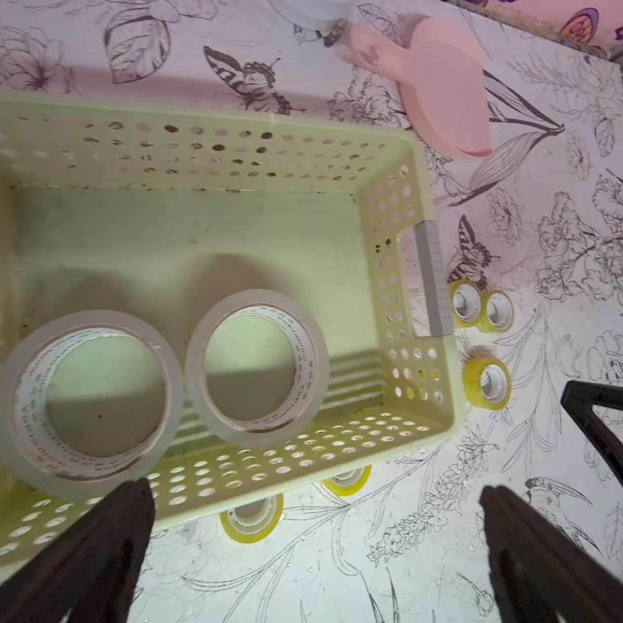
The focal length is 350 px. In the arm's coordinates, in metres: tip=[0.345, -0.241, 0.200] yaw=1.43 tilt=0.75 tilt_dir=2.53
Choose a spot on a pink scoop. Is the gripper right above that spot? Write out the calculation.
Pink scoop: at (434, 70)
Spot straight below the gripper: (232, 429)
Offset right in the picture ≈ 0.212 m
Offset up in the picture ≈ 0.339 m
Picture right, in the arm's axes = (cos(yaw), sin(yaw)) = (cos(1.43), sin(1.43)) = (0.140, 0.990)
Picture up, in the arm's axes = (-sin(yaw), cos(yaw)) = (-0.990, 0.140)
Move = offset right × picture right + offset up × picture up = 0.212 × (0.140, 0.990) + 0.339 × (-0.990, 0.140) = (-0.306, 0.257) m
Goal = tip + move = (0.345, -0.241) + (-0.306, 0.257) = (0.039, 0.016) m
Distance to move = √((-0.306)² + 0.257²) = 0.400 m
Lined up (within 0.02 m)? 0.400 ≥ 0.02, so no
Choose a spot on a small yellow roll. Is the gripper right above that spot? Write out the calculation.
Small yellow roll: at (465, 295)
Spot straight below the gripper: (232, 429)
Offset right in the picture ≈ 0.245 m
Offset up in the picture ≈ 0.107 m
Picture right, in the arm's axes = (cos(yaw), sin(yaw)) = (cos(1.43), sin(1.43)) = (0.140, 0.990)
Picture up, in the arm's axes = (-sin(yaw), cos(yaw)) = (-0.990, 0.140)
Move = offset right × picture right + offset up × picture up = 0.245 × (0.140, 0.990) + 0.107 × (-0.990, 0.140) = (-0.072, 0.258) m
Goal = tip + move = (0.345, -0.241) + (-0.072, 0.258) = (0.273, 0.017) m
Distance to move = √((-0.072)² + 0.258²) = 0.268 m
Lined up (within 0.02 m)? 0.268 ≥ 0.02, so no
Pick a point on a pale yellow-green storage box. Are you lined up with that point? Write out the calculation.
Pale yellow-green storage box: at (168, 204)
Spot straight below the gripper: (232, 429)
Offset right in the picture ≈ -0.047 m
Offset up in the picture ≈ 0.154 m
Picture right, in the arm's axes = (cos(yaw), sin(yaw)) = (cos(1.43), sin(1.43)) = (0.140, 0.990)
Picture up, in the arm's axes = (-sin(yaw), cos(yaw)) = (-0.990, 0.140)
Move = offset right × picture right + offset up × picture up = -0.047 × (0.140, 0.990) + 0.154 × (-0.990, 0.140) = (-0.159, -0.025) m
Goal = tip + move = (0.345, -0.241) + (-0.159, -0.025) = (0.186, -0.266) m
Distance to move = √((-0.159)² + (-0.025)²) = 0.161 m
Lined up (within 0.02 m)? 0.161 ≥ 0.02, so no
